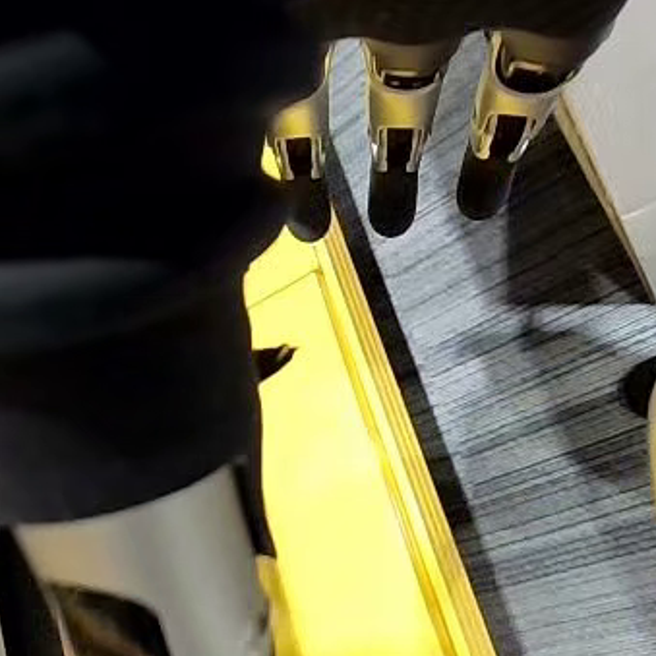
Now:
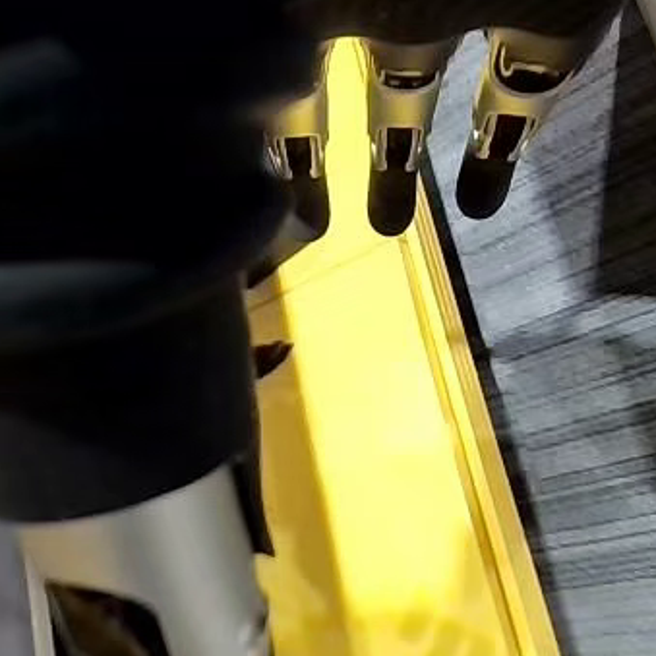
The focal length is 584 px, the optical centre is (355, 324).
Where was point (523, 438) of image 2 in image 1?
[457, 446]
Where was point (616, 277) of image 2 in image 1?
[525, 289]
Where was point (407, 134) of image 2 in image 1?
on the gripper
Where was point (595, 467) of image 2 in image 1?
[522, 468]
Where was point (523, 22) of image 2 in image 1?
on the gripper
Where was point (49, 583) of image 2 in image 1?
on the gripper
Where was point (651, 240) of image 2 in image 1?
[552, 254]
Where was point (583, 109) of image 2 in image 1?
hidden
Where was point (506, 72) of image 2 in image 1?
on the gripper
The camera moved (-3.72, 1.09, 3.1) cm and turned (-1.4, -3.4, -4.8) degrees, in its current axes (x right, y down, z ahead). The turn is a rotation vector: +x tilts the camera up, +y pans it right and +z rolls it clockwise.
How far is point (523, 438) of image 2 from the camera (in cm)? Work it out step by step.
Same point in image 1: (457, 446)
Lens distortion: small
Without the rotation = (457, 446) rotated by (1.4, 3.4, 4.8) degrees = (482, 442)
Shift in x = 482 − 523 = -41 px
Pixels from centre = 482 − 355 = 127 px
Depth = (focal length × move right − pixels from centre × move ahead) / shift = (584 × (-3.72) − 127 × 3.1) / (-41) = (-2172.48 − 393.7) / (-41) = -2566.18 / (-41) = 62.6 cm
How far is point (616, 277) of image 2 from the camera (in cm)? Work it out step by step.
Same point in image 1: (525, 289)
Lens distortion: small
Without the rotation = (525, 289) rotated by (1.4, 3.4, 4.8) degrees = (567, 290)
Shift in x = 567 − 616 = -49 px
Pixels from centre = 567 − 355 = 212 px
Depth = (focal length × move right − pixels from centre × move ahead) / shift = (584 × (-3.72) − 212 × 3.1) / (-49) = (-2172.48 − 657.2) / (-49) = -2829.68 / (-49) = 57.7 cm
